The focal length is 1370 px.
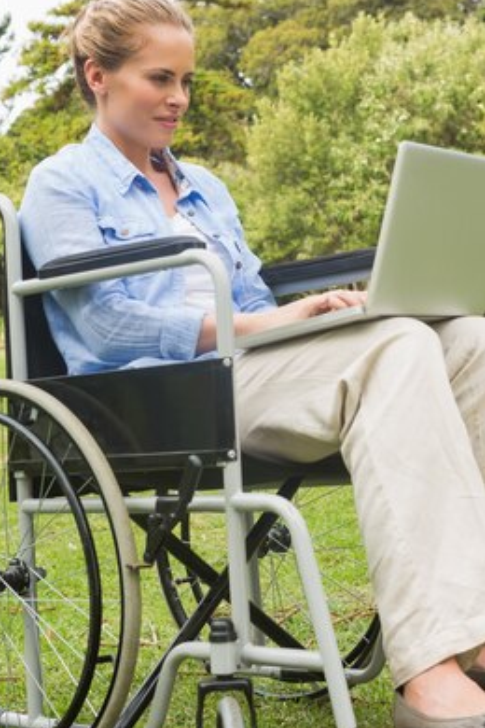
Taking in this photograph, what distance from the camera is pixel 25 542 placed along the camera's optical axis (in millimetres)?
2240

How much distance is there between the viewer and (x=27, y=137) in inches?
912

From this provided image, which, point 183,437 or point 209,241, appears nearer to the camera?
point 183,437

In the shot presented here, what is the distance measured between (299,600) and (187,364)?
137cm

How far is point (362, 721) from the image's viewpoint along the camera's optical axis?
96.5 inches

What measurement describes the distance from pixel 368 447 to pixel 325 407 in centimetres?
11

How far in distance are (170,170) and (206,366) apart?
2.18 ft

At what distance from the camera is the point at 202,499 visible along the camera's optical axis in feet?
6.78

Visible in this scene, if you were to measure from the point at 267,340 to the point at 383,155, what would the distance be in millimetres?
16429

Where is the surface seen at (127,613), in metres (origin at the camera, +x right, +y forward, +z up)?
(-0.16, 1.97, -0.35)

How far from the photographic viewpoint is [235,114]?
2491cm

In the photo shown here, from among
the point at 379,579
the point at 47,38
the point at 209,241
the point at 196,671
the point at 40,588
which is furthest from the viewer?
the point at 47,38

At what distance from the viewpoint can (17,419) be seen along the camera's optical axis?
2.20 m

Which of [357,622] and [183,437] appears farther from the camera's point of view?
[357,622]

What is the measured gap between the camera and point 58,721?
7.06ft

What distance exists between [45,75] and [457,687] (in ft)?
75.5

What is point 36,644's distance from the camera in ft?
7.43

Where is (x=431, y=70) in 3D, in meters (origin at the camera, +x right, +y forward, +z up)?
(2.56, 18.22, 3.97)

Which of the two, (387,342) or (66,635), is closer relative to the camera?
(387,342)

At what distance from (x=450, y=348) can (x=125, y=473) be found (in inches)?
21.2

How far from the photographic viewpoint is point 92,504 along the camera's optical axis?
215 centimetres

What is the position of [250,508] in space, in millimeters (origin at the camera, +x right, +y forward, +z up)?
(12, 1915, -200)

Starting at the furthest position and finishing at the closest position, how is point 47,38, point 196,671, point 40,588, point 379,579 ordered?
1. point 47,38
2. point 40,588
3. point 196,671
4. point 379,579
